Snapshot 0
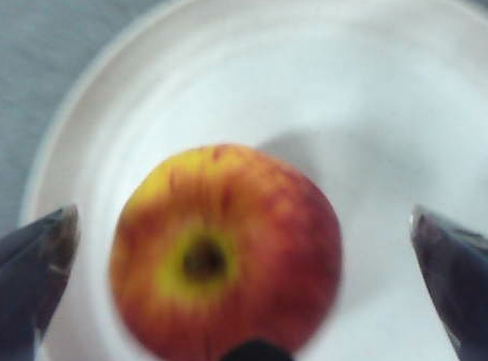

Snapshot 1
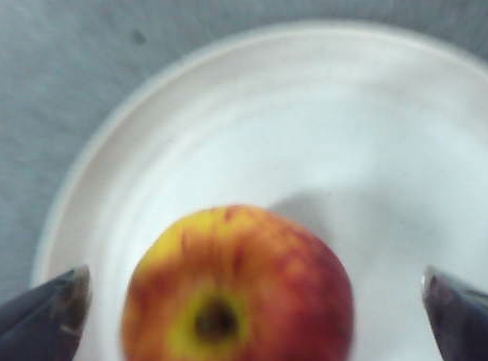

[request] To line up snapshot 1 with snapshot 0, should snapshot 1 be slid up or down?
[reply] up
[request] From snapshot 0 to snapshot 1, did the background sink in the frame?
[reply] yes
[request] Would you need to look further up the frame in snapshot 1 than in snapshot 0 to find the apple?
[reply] no
